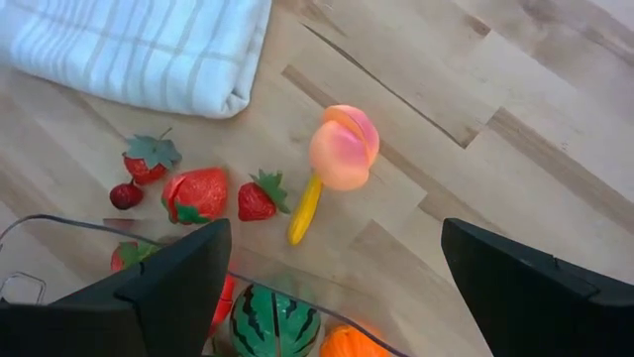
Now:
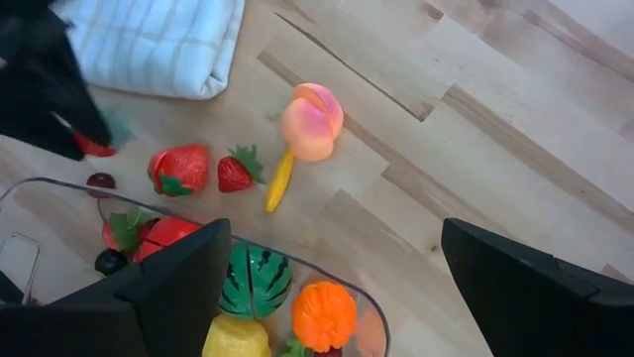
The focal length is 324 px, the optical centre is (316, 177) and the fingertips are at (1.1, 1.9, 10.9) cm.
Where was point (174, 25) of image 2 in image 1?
[194, 38]
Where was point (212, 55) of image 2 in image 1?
[234, 71]
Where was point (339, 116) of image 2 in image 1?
[375, 143]
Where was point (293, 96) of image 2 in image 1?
[324, 119]
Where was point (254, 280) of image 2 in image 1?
[280, 324]
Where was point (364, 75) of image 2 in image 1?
[400, 95]
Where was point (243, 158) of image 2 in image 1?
[266, 185]
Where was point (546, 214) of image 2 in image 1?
[604, 254]
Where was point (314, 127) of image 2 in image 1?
[348, 154]
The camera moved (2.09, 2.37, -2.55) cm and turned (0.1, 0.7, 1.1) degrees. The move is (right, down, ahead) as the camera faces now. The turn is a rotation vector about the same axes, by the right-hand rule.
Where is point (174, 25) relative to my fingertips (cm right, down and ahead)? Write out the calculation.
Match in image 1: (194, 38)
Lens distortion: small
Without the rotation = (194, 38) rotated by (-0.1, -0.7, -1.1) degrees = (187, 40)
Disparity in y = 40 − 25 = 15 px
Pixels from centre = 40 − 177 = -137 px
Depth = (focal length × move down − pixels from centre × move ahead) ÷ disparity = (324 × 2.37 − (-137) × (-2.55)) ÷ 15 = (767.88 − 349.35) ÷ 15 = 418.53 ÷ 15 = 27.9 cm
Right of the camera = (x − centre x) × depth ÷ focal length = (174 − 316) × 27.9 ÷ 324 = -12.2 cm
Down from the camera = (y − centre y) × depth ÷ focal length = (25 − 177) × 27.9 ÷ 324 = -13.1 cm
From the fingertips = (right, down, depth) − fingertips = (-12.2, -13.1, 27.9) − (1.1, 1.9, 10.9) = (-13.3, -15.0, 17.0) cm
Would closing now pinch that exact spot? no
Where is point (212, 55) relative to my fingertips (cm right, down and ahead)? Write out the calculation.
Match in image 1: (234, 71)
Lens distortion: small
Without the rotation = (234, 71) rotated by (-0.1, -0.7, -1.1) degrees = (228, 73)
Disparity in y = 73 − 55 = 18 px
Pixels from centre = 73 − 177 = -104 px
Depth = (focal length × move down − pixels from centre × move ahead) ÷ disparity = (324 × 2.37 − (-104) × (-2.55)) ÷ 18 = (767.88 − 265.2) ÷ 18 = 502.68 ÷ 18 = 27.9 cm
Right of the camera = (x − centre x) × depth ÷ focal length = (212 − 316) × 27.9 ÷ 324 = -9.0 cm
Down from the camera = (y − centre y) × depth ÷ focal length = (55 − 177) × 27.9 ÷ 324 = -10.5 cm
From the fingertips = (right, down, depth) − fingertips = (-9.0, -10.5, 27.9) − (1.1, 1.9, 10.9) = (-10.1, -12.4, 17.0) cm
Would closing now pinch that exact spot? no
